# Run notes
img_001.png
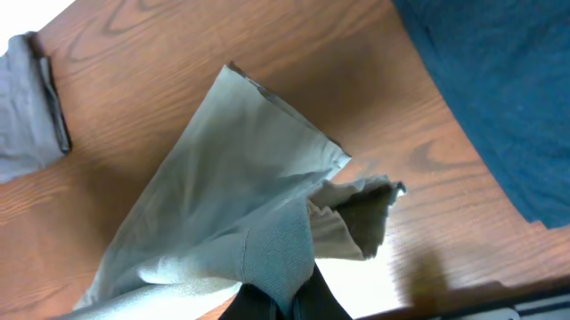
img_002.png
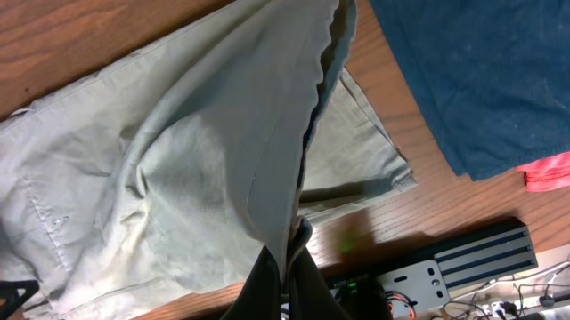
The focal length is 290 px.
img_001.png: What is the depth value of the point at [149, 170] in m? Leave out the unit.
0.518
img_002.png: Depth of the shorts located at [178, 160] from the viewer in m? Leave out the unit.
0.337
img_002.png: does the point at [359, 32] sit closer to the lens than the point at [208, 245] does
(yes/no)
Yes
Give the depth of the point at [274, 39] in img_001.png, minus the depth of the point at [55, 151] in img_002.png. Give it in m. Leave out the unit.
0.086
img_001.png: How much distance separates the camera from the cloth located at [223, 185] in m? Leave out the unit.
0.467
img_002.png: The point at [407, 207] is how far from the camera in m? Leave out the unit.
0.338
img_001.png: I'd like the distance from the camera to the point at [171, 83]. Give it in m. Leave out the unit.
0.503
